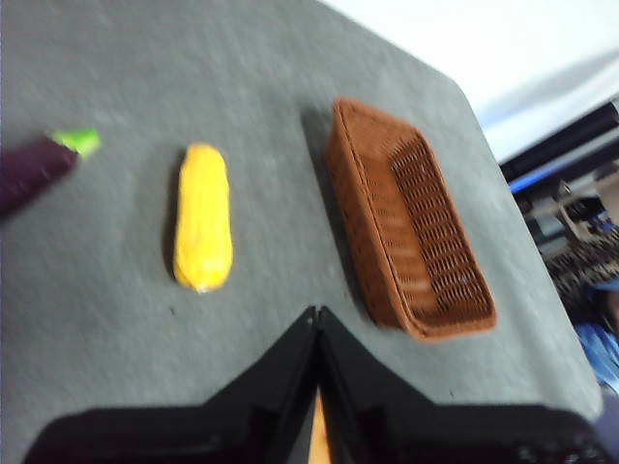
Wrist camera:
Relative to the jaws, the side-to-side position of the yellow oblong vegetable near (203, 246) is 3.2 in to the left.
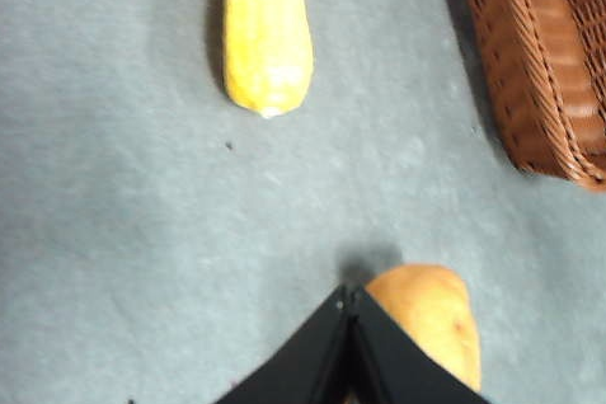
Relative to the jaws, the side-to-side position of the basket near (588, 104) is 8.0 in to the right.
